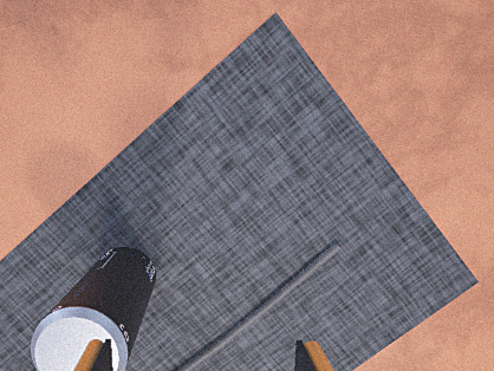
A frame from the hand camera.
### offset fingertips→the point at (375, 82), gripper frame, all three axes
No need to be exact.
135 mm right, then 119 mm up, then 201 mm forward

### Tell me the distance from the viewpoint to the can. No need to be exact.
197 mm

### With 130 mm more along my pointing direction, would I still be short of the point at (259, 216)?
yep

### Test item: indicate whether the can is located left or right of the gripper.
left

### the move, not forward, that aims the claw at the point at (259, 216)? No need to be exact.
48 mm right, then 11 mm up

